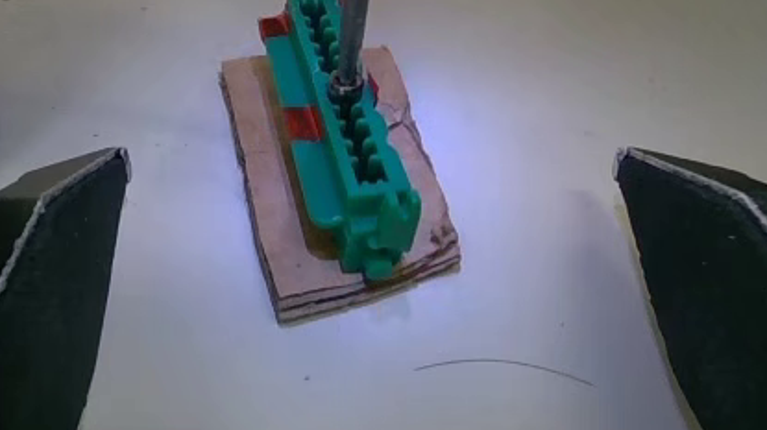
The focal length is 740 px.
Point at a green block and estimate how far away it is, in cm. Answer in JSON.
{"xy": [361, 198], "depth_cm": 9.2}
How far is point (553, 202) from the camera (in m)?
0.112
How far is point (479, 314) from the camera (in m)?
0.098
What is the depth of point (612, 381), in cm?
9.2
